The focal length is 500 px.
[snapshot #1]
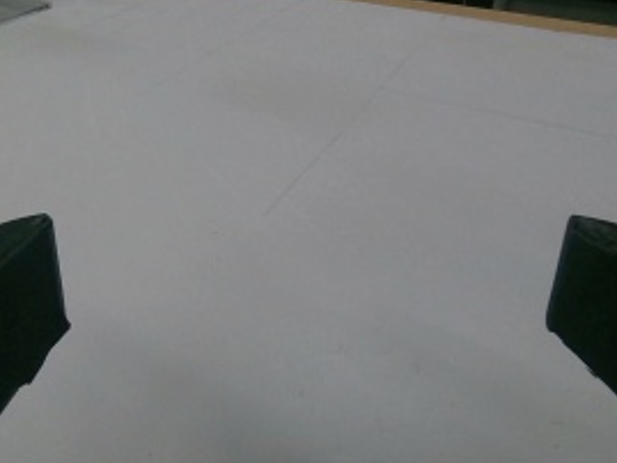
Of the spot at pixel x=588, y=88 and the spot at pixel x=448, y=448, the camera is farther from the spot at pixel x=588, y=88.
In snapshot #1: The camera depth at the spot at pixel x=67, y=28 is 0.36 m.
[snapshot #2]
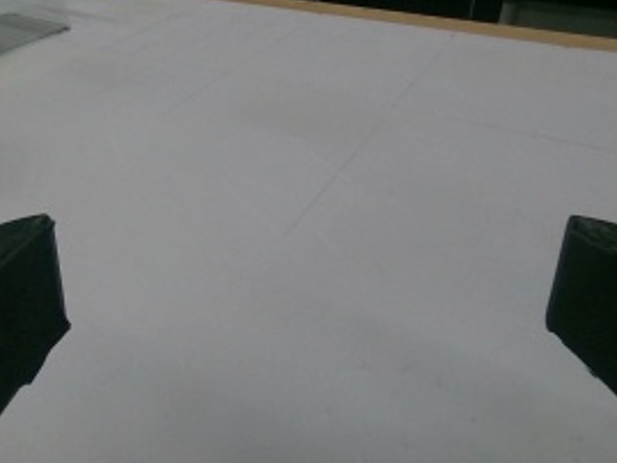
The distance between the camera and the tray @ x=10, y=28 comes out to 0.37 m.
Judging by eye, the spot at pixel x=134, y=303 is 0.18 m from the camera.
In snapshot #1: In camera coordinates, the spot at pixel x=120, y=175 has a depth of 0.22 m.
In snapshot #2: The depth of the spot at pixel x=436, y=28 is 0.41 m.
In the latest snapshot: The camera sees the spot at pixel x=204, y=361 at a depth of 0.16 m.
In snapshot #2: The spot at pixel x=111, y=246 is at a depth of 0.20 m.
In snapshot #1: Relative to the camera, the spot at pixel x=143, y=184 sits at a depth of 0.21 m.
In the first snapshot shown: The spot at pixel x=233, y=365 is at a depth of 0.15 m.
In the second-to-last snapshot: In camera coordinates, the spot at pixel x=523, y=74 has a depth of 0.31 m.
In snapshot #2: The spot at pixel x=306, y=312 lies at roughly 0.18 m from the camera.
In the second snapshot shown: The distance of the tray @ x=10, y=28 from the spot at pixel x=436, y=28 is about 0.34 m.
